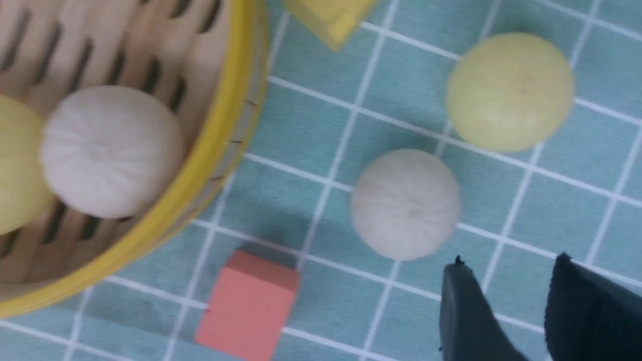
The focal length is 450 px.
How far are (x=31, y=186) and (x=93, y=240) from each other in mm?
38

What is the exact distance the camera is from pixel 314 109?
0.23 meters

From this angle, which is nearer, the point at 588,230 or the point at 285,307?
the point at 285,307

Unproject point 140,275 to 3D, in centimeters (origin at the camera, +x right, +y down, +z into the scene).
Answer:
(-9.9, 4.5, 23.9)

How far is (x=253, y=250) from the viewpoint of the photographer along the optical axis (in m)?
0.24

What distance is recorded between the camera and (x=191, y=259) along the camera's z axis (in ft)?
0.78

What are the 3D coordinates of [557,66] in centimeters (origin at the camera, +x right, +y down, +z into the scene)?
(9.8, -5.3, 19.8)

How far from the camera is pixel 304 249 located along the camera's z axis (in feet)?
0.79

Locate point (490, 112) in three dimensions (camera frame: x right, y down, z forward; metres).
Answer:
(0.070, -0.034, 0.201)

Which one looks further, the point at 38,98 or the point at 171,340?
the point at 171,340

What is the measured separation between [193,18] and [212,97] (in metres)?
0.03

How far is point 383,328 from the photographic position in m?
0.24

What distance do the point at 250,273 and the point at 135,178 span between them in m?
0.07

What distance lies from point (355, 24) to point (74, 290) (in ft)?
0.53

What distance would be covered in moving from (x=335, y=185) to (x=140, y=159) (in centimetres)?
10.0

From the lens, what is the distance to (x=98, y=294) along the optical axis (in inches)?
9.28

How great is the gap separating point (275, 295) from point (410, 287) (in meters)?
0.08

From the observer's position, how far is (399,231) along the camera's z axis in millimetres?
203

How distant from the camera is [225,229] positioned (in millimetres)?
236

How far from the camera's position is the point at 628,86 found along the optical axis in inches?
9.21

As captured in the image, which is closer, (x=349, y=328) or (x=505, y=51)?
(x=505, y=51)
